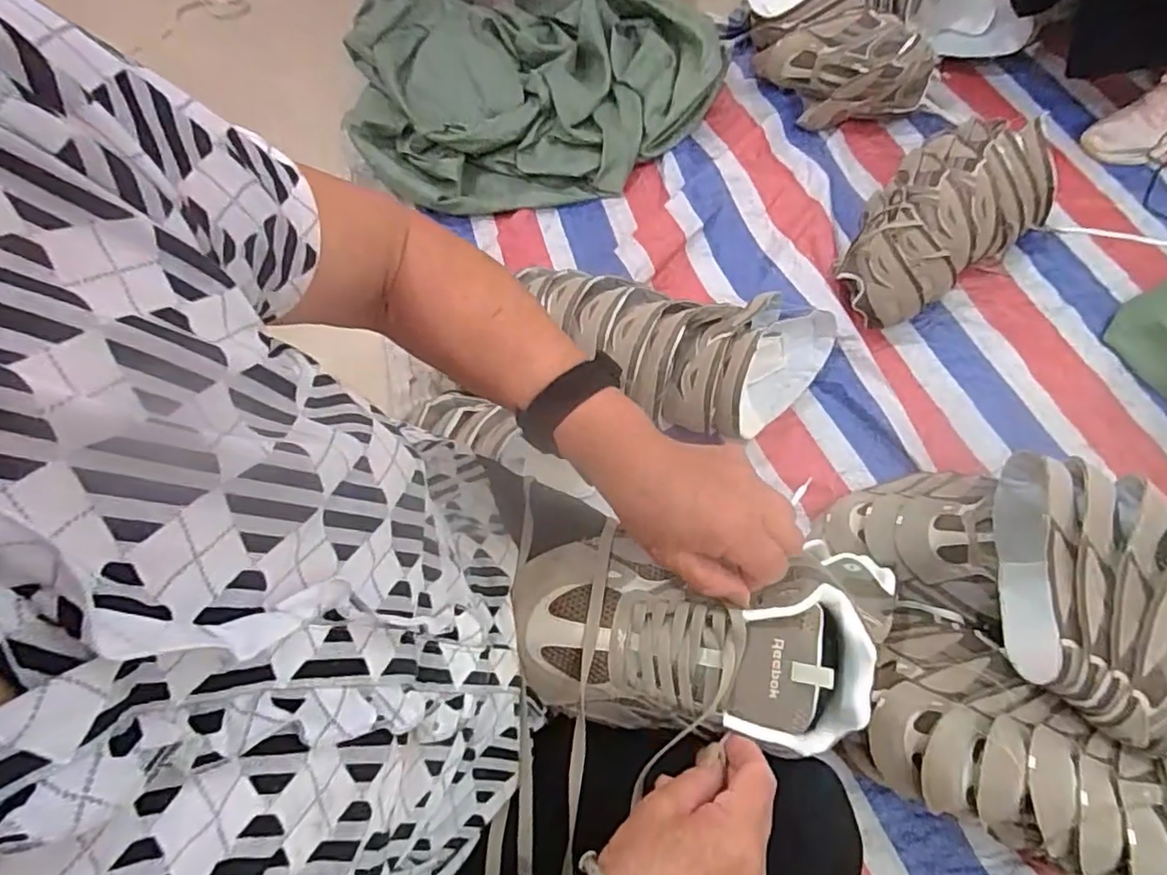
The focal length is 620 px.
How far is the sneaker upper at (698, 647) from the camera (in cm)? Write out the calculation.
Edge pixels: (513, 599), (876, 665)
True size ≈ 23.9 cm
Size in pixels = sqrt((876 - 513)^2 + (665 - 599)^2) = 369 px
Distance from the camera = focal length * true size / size in pixels = 620 * 23.9 / 369 = 40.2 cm
